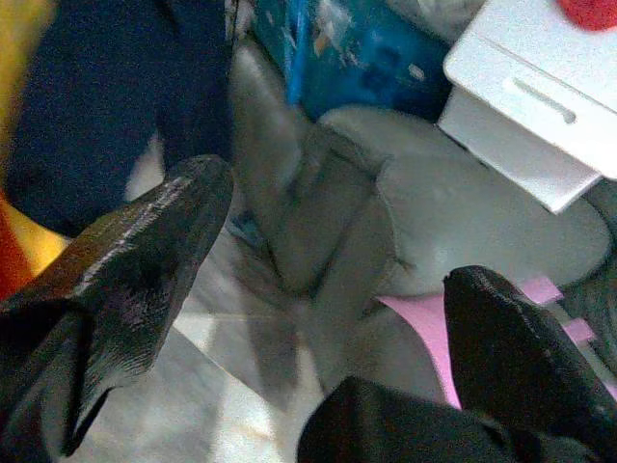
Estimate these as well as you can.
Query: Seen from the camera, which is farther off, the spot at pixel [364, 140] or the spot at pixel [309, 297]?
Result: the spot at pixel [309, 297]
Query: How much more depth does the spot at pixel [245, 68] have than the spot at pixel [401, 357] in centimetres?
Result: 53.7 centimeters
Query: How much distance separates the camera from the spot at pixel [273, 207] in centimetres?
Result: 93.1 centimeters
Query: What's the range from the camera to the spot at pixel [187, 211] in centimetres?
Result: 7.3 centimeters
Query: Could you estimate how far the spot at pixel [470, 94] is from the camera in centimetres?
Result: 68.0 centimeters
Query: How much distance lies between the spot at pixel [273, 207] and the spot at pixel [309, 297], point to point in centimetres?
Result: 22.7 centimeters
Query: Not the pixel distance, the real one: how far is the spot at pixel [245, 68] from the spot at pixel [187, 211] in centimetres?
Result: 106.5 centimeters
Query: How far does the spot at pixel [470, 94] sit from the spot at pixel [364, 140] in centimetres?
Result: 20.1 centimeters
